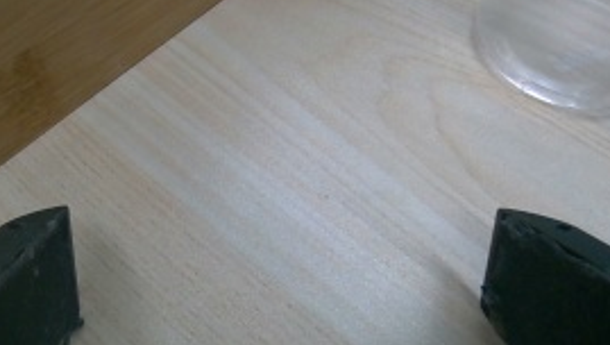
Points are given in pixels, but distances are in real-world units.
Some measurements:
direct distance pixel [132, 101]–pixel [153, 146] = 0.015 meters
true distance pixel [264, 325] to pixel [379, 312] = 0.024 meters
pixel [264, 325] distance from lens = 0.097 meters
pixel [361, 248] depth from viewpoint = 0.109 meters
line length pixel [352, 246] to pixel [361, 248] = 0.002 meters
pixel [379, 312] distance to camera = 0.102 meters
